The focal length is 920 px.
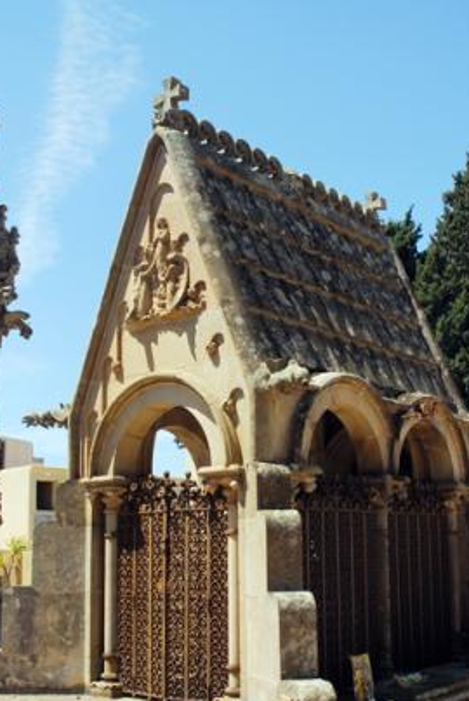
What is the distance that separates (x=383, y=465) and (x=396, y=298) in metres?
3.36

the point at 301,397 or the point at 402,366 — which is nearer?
the point at 301,397

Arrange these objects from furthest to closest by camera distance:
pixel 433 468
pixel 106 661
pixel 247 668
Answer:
pixel 433 468
pixel 106 661
pixel 247 668

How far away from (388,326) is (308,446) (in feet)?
11.3

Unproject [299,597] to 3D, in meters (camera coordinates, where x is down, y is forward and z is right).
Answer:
(1.90, 6.97, 0.50)

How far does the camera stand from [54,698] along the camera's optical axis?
8612 mm

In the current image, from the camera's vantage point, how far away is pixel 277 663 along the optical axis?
22.2 feet

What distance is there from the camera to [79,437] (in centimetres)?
945

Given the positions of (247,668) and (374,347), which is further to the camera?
(374,347)

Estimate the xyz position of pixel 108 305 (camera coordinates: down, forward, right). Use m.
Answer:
(-0.46, 9.41, -1.28)

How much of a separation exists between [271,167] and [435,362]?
3.27 meters

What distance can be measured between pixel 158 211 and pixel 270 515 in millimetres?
3394

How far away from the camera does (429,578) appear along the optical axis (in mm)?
10022

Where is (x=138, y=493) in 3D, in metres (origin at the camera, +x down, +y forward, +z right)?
(1.40, 9.00, -0.95)

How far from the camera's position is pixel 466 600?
34.6 feet

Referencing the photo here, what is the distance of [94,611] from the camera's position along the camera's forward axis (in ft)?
29.5

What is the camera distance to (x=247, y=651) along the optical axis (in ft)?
24.0

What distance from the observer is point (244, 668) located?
741 centimetres

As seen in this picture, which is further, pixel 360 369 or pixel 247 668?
pixel 360 369

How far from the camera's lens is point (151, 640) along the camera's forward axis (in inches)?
334

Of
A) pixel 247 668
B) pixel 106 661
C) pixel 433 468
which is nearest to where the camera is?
pixel 247 668

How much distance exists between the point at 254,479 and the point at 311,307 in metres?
2.40

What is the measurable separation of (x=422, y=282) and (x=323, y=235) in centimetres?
2835
